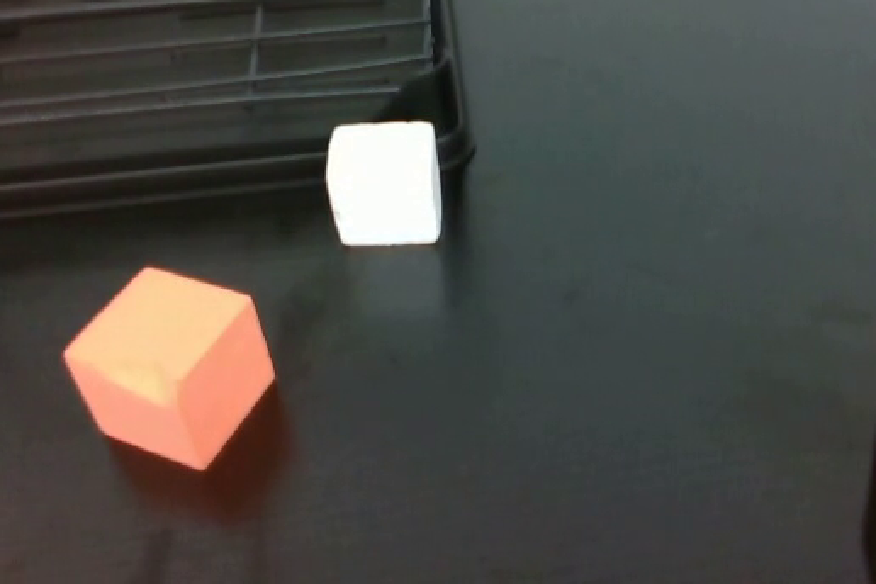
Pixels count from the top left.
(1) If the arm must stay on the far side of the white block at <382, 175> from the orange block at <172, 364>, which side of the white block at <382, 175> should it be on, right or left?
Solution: right
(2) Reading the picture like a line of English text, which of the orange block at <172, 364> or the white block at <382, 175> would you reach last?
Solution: the white block
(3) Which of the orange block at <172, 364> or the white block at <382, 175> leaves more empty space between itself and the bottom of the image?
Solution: the white block
